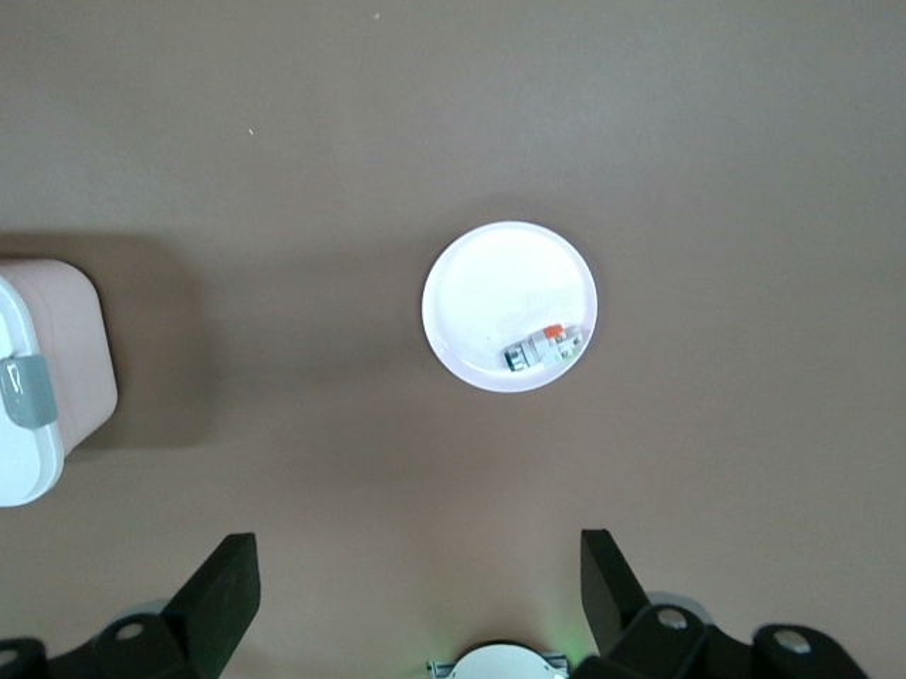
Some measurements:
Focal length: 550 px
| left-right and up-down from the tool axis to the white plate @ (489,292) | right: 50 mm / up: 63 mm |
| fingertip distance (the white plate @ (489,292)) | 442 mm |
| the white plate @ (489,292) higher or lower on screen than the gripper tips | higher |
